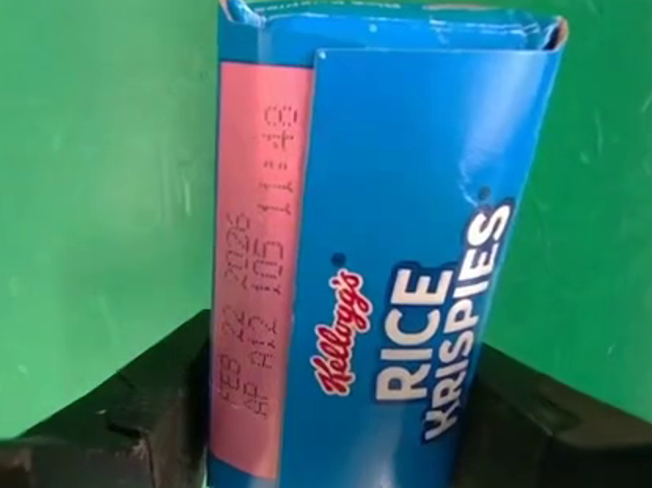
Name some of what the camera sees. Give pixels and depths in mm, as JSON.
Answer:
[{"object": "blue cereal box", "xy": [380, 253], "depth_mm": 66}]

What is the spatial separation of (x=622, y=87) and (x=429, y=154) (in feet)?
0.70

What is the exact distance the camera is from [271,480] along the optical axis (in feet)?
0.25

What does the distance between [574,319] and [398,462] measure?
0.19 m

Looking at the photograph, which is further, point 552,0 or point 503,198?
point 552,0

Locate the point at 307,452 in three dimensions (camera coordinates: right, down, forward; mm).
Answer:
(-3, 31, 75)

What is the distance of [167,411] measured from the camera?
0.06m

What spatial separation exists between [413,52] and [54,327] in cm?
18.2

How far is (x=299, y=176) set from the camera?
0.06m

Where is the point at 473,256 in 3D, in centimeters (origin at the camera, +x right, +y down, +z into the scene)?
(1.9, 0.2, 6.9)

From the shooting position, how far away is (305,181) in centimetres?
6.4

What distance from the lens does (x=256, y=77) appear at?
6.1 centimetres

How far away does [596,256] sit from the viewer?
23.6 centimetres

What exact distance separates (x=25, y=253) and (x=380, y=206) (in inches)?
6.74

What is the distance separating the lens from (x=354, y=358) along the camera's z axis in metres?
0.07

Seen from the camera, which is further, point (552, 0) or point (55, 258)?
point (552, 0)

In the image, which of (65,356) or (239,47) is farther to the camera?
(65,356)

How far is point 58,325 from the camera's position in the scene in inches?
7.45
